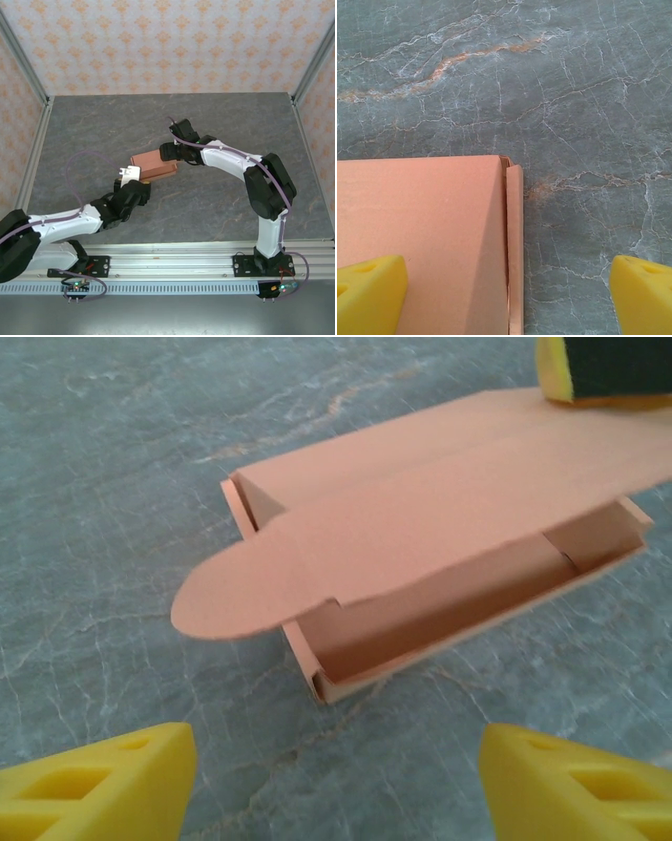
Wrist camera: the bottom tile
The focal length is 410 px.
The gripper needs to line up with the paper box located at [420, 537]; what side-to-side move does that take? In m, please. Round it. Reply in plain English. The left-right offset of the paper box located at [420, 537] with respect to the end effector is 0.02 m to the right.
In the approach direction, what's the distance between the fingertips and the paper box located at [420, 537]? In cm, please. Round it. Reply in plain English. In the pointing direction, the distance still to close between the jaws and the paper box located at [420, 537] is 2 cm.
